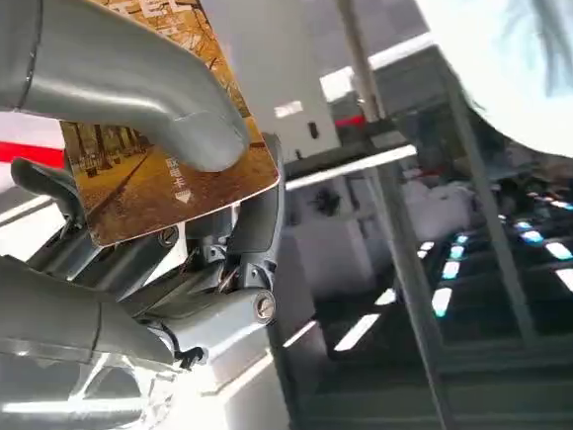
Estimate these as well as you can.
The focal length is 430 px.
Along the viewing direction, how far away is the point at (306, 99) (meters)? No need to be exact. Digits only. 1.1
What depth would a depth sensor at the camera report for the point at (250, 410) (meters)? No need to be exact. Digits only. 3.3
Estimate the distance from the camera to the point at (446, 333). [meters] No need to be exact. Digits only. 3.4
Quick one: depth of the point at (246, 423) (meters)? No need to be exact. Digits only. 3.2
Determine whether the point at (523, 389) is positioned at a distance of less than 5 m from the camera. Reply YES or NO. YES.
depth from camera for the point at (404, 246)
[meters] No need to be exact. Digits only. 3.4
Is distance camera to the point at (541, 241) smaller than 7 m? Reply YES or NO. YES.
